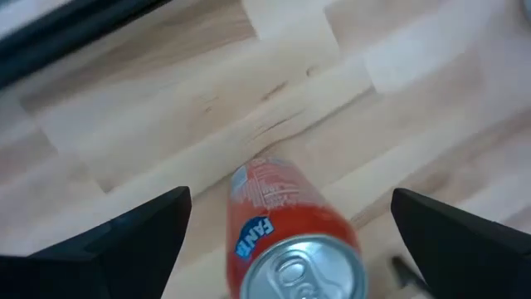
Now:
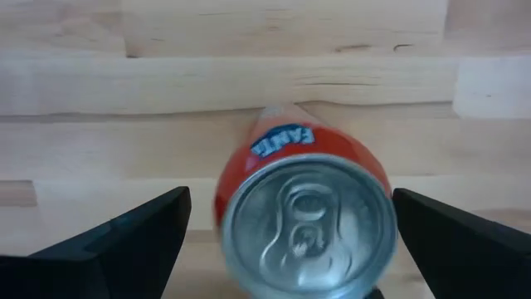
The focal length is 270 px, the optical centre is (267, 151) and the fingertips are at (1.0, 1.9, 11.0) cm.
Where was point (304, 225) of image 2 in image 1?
[300, 288]
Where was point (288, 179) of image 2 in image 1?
[270, 263]
